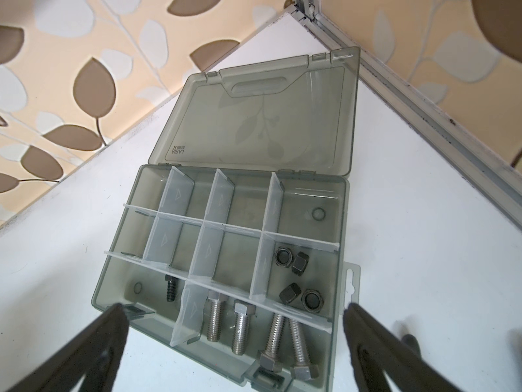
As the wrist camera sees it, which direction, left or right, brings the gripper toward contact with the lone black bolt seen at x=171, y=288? Left
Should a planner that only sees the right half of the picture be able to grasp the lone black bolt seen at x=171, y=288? No
